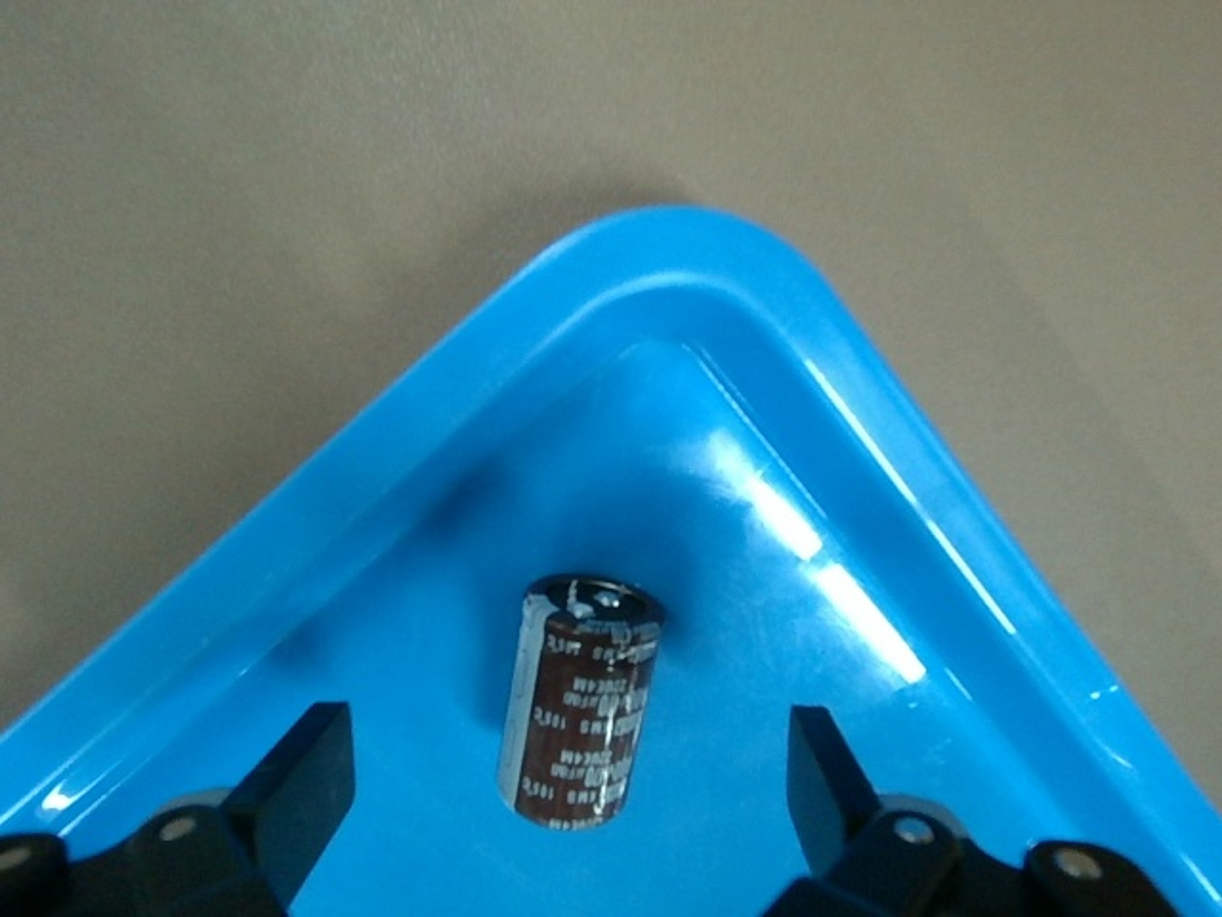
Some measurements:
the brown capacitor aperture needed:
2.8 centimeters
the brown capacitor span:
5.2 centimeters
